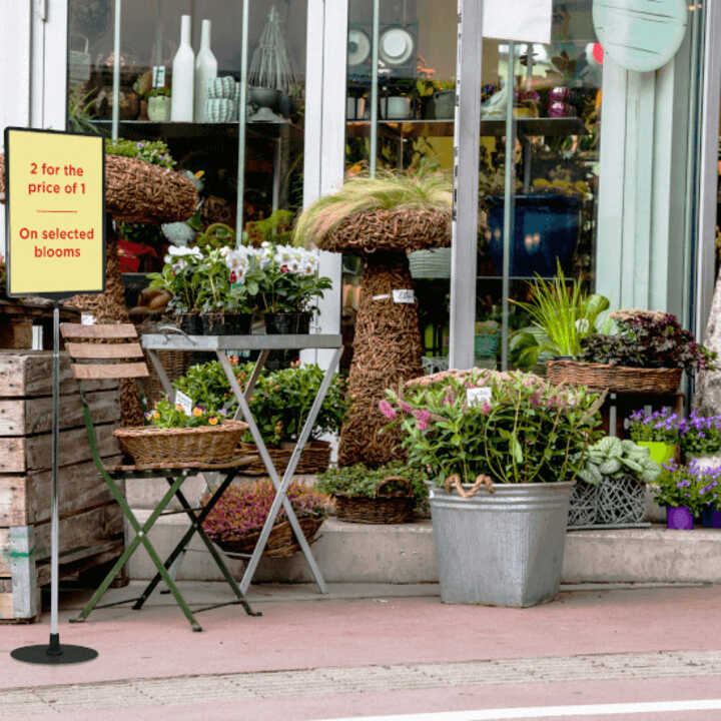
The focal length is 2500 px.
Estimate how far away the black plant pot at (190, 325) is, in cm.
1096.9
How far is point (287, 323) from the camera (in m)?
11.211
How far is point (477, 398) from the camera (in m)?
10.945
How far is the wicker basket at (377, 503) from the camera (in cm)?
1225.0
